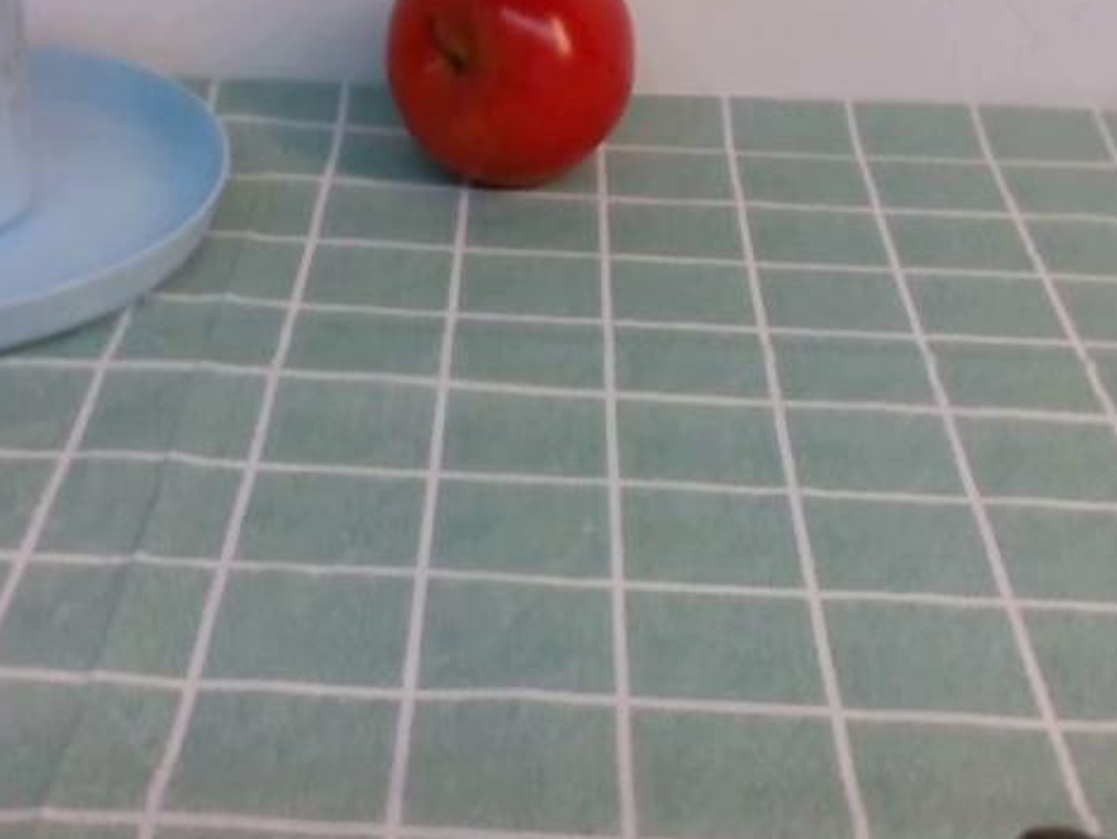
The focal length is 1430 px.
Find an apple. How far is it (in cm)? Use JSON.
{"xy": [509, 41], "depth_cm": 42.5}
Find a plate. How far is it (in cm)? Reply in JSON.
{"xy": [129, 146], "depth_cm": 46.4}
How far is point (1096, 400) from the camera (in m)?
0.400
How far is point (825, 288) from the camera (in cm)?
43.3
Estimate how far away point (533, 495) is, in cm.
35.8
